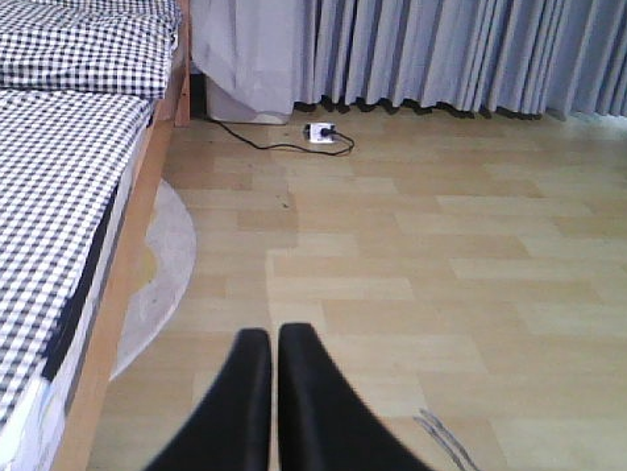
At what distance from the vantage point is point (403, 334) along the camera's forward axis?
4.953ft

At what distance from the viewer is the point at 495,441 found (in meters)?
1.277

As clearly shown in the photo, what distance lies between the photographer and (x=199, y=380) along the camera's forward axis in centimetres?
132.2

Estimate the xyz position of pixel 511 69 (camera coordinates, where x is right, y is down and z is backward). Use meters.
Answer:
(0.830, -0.699, -2.791)

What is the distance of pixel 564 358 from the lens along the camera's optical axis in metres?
1.599

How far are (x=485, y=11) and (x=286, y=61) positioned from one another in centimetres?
82.0

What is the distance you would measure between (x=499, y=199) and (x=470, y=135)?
54.6 cm

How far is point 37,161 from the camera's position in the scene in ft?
3.349

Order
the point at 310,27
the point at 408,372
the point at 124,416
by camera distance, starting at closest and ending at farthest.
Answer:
the point at 124,416
the point at 408,372
the point at 310,27

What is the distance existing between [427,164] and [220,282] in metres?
1.141

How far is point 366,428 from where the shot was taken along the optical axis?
0.085 m

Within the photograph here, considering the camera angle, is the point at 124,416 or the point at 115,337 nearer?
the point at 115,337

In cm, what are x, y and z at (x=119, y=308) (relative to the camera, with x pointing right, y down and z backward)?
(-34.2, 12.8, -113.8)

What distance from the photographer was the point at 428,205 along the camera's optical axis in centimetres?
217.5

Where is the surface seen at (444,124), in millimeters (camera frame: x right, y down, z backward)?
(555, -470, -2800)

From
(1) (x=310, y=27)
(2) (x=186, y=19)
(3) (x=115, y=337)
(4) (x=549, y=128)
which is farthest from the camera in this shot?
(4) (x=549, y=128)

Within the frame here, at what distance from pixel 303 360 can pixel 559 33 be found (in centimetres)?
291.9

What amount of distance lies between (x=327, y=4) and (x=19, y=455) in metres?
2.247

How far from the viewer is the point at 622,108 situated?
115.58 inches

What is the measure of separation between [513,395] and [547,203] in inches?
38.23

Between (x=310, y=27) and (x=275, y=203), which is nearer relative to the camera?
(x=275, y=203)

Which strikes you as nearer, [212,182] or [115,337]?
[115,337]

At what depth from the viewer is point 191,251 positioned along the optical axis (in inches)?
66.13
